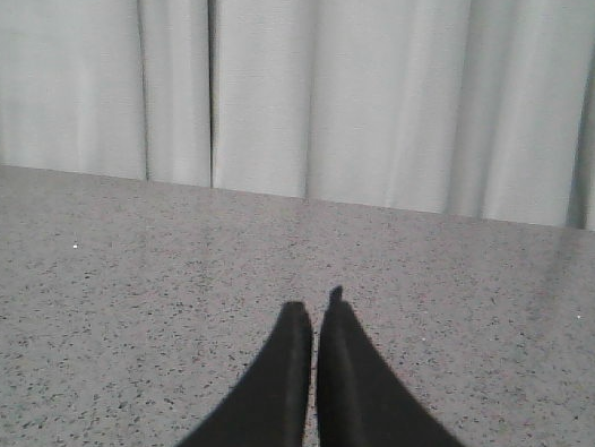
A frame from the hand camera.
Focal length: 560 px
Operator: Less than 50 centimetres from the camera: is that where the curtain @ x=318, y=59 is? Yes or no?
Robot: no
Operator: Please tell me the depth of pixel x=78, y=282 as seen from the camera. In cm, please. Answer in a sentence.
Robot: The camera is separated from pixel x=78, y=282 by 42.8 centimetres.
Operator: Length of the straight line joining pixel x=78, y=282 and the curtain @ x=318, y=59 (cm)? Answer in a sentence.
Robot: A string stretched from pixel x=78, y=282 to the curtain @ x=318, y=59 would measure 34.5 centimetres.
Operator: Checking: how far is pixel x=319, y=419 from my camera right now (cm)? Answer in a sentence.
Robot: The camera is separated from pixel x=319, y=419 by 11.0 centimetres.
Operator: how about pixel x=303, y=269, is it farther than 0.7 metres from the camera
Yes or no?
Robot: no
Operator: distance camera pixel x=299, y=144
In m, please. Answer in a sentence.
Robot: From where the picture was taken, pixel x=299, y=144 is about 0.621 metres away.
